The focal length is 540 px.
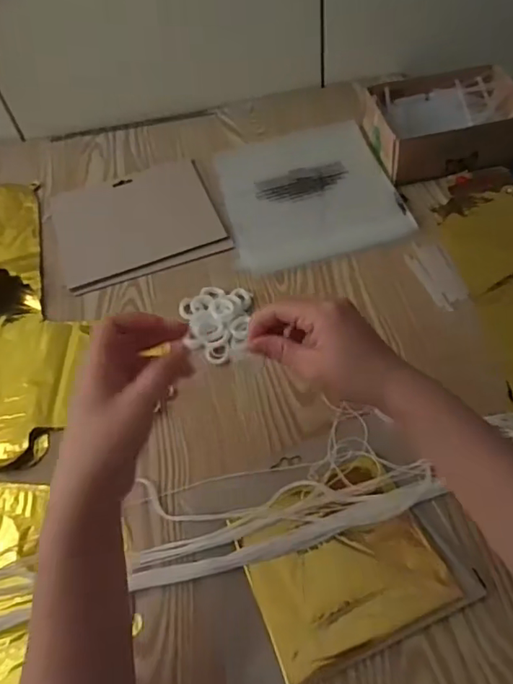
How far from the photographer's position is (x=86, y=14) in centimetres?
64.7

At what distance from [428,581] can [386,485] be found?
7.7 cm

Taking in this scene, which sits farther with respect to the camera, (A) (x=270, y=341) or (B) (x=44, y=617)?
(A) (x=270, y=341)

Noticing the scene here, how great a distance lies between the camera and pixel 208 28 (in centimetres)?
67.5

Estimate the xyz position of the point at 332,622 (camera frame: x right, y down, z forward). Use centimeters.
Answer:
(5.7, 20.4, 41.6)

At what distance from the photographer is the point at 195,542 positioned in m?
0.460

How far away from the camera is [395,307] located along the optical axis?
1.882 ft

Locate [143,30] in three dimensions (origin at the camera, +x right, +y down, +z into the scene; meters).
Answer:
(-0.146, -0.403, 0.666)

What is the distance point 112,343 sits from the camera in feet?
1.160

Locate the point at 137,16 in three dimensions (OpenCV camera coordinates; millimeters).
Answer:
(-152, -415, 653)

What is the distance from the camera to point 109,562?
332 millimetres

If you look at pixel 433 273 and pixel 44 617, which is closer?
pixel 44 617

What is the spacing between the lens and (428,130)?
25.55 inches

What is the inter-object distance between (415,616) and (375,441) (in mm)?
137

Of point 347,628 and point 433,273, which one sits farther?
point 433,273

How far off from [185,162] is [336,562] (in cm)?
54.2

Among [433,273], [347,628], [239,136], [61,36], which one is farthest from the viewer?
[239,136]

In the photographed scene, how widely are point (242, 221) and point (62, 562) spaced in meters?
0.443

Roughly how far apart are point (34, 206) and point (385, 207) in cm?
45.7

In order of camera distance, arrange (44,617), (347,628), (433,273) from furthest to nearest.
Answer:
1. (433,273)
2. (347,628)
3. (44,617)

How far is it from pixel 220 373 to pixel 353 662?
0.859 feet

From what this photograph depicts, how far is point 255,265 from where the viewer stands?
619mm

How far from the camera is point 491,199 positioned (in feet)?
2.093
